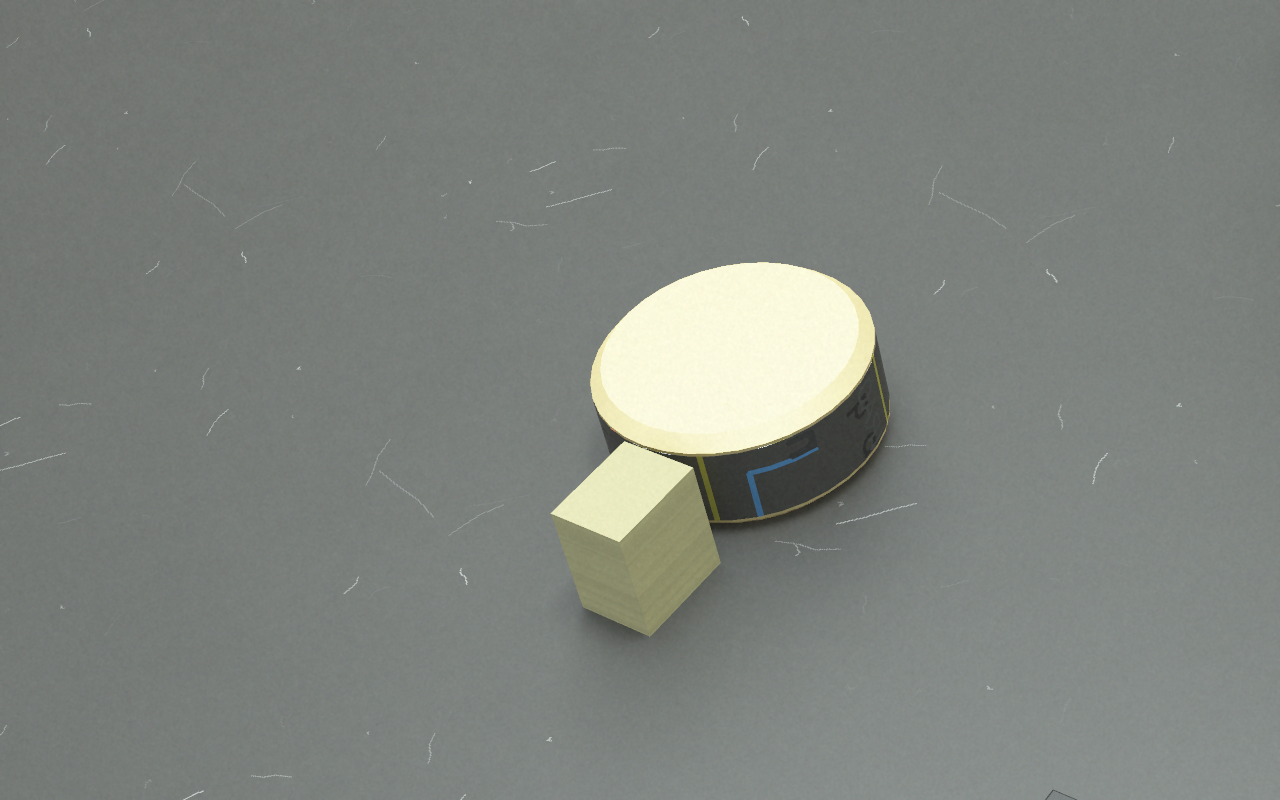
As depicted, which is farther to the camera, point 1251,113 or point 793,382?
point 1251,113

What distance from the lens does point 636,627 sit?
2.317 feet

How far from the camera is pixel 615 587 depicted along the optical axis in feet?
2.294

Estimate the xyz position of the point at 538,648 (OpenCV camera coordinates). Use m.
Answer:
(-0.029, 0.070, 0.711)

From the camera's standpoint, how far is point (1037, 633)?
672mm

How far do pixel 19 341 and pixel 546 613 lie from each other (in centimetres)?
26.6

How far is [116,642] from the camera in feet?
2.475

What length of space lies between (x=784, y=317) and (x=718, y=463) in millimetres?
56

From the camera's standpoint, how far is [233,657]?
737 millimetres

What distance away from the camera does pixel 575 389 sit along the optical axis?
796 mm

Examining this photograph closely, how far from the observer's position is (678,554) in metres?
0.704

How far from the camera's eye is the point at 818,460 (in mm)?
718

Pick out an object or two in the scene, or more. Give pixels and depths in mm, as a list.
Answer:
- block [636, 537]: 687 mm

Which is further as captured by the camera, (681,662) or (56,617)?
(56,617)

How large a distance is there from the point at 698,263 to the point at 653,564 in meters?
0.163

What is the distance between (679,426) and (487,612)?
7.8 cm

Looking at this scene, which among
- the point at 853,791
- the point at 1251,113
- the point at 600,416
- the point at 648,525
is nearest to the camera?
the point at 853,791

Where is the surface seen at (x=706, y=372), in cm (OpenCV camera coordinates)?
(1.9, -0.8, 73.1)
